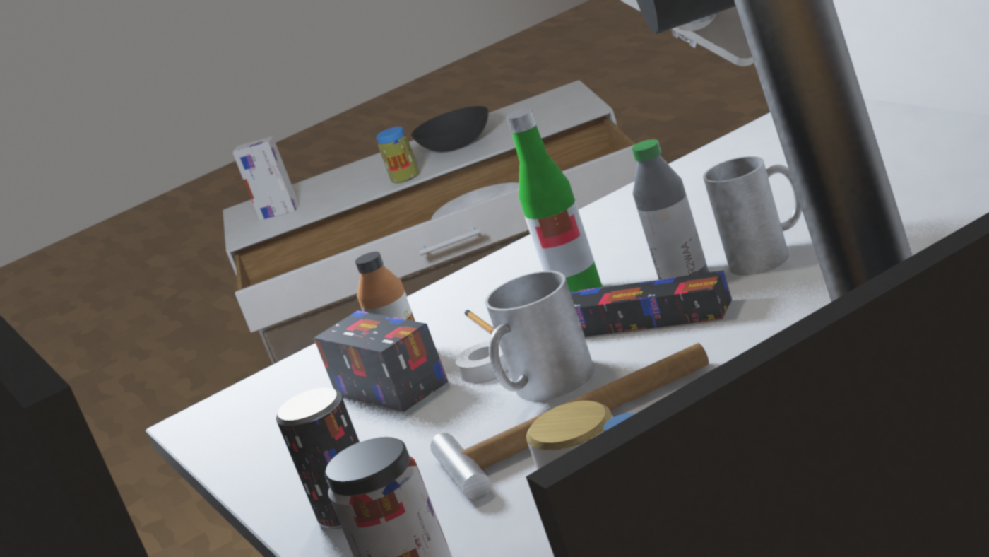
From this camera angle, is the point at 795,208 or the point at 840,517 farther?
the point at 795,208

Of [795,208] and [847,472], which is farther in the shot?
[795,208]

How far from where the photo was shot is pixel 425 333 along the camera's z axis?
175.8 cm

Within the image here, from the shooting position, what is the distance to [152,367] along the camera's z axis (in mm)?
4348

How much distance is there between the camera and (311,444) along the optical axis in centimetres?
151.6

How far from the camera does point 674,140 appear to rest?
4701mm

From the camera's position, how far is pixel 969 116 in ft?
6.619

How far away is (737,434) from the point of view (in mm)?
826

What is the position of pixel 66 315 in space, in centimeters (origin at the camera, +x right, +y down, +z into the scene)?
(-131.4, 11.4, 500.3)

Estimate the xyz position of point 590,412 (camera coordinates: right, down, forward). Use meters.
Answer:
(0.081, 0.112, 1.363)

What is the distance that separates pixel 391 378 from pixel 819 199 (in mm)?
653

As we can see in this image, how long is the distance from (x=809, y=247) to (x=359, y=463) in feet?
2.202

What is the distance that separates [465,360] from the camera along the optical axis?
5.825ft

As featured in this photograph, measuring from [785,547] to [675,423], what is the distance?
10.5cm

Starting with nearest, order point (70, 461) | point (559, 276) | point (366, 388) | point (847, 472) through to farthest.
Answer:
1. point (70, 461)
2. point (847, 472)
3. point (559, 276)
4. point (366, 388)

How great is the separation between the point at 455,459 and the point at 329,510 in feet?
0.423

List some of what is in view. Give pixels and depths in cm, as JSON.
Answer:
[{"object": "can", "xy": [316, 443], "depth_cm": 151.6}, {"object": "box", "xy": [381, 360], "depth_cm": 173.0}]

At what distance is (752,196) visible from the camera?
175.6 cm
